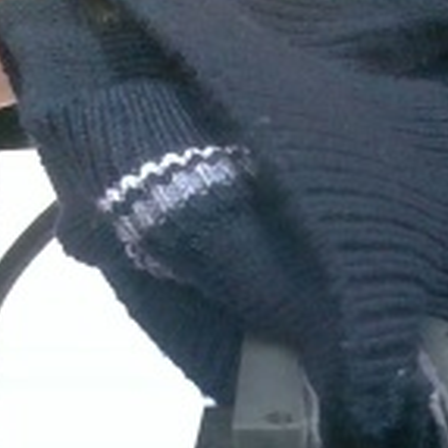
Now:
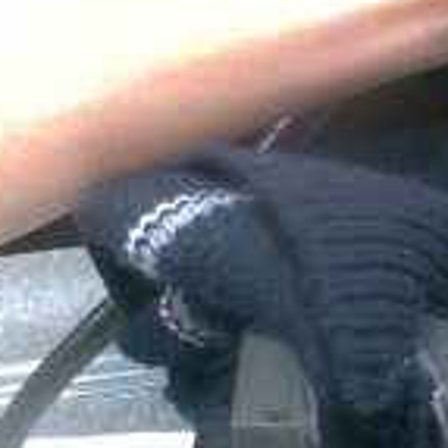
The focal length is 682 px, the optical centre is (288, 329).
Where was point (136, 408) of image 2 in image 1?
hidden
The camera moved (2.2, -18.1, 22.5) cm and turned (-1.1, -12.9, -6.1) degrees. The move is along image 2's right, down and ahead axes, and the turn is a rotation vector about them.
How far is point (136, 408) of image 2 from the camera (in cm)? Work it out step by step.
Same point in image 1: hidden, so can't triangulate
Estimated depth ≈ 115.2 cm
